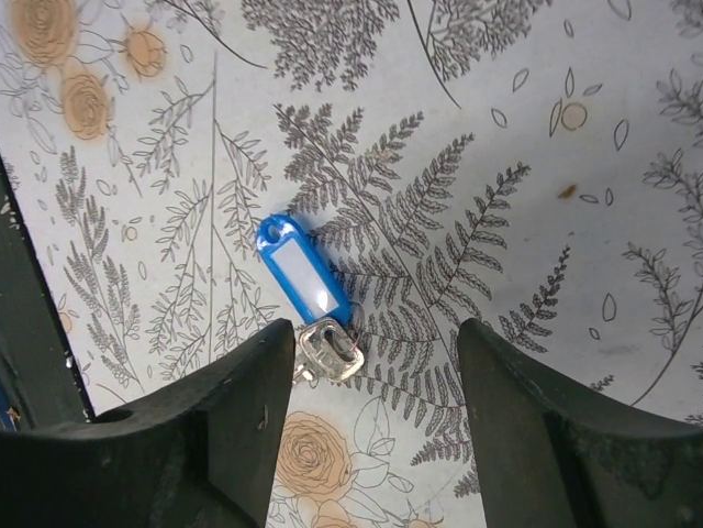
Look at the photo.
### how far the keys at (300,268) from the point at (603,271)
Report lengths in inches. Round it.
4

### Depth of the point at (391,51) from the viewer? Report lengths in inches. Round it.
6

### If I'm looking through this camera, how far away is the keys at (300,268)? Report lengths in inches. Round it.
7

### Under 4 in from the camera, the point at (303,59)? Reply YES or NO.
NO

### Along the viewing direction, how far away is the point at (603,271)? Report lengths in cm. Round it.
14

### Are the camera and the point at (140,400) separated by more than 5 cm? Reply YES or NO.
YES

